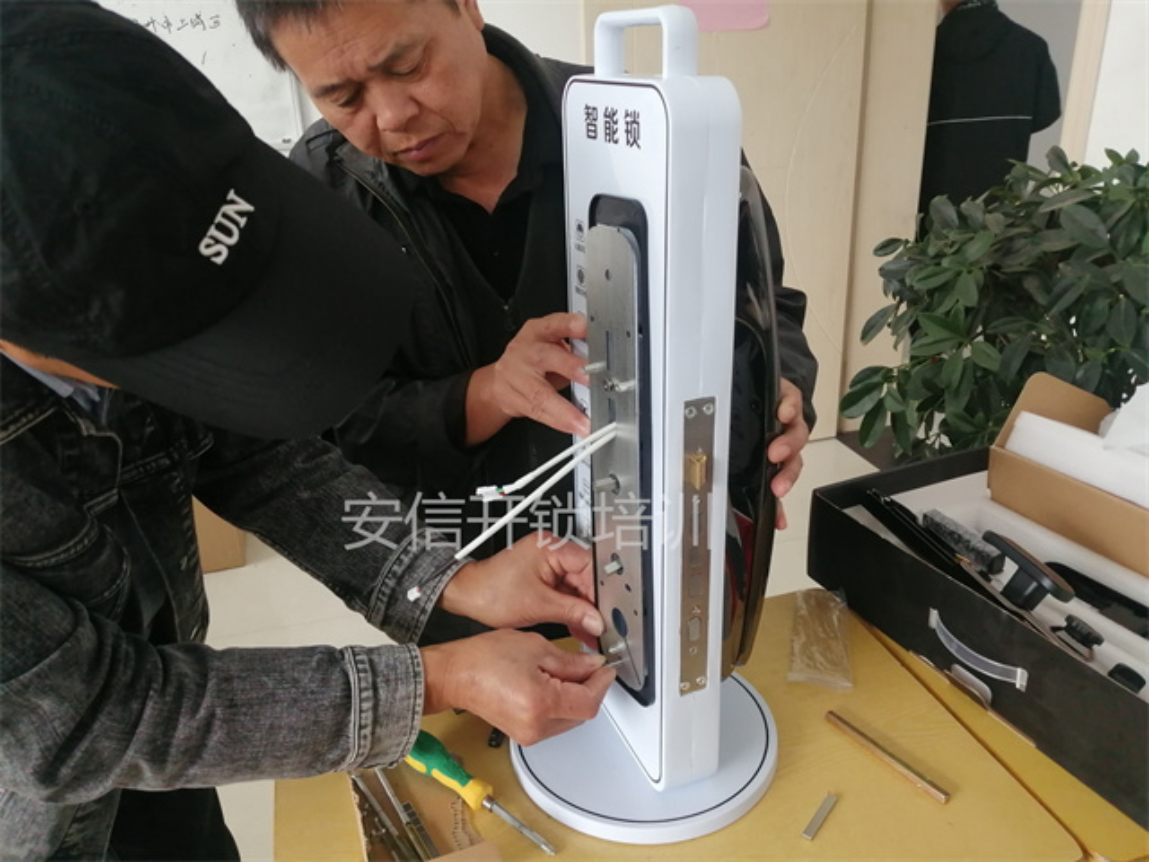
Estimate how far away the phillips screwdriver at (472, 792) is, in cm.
70.5
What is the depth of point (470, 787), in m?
0.69
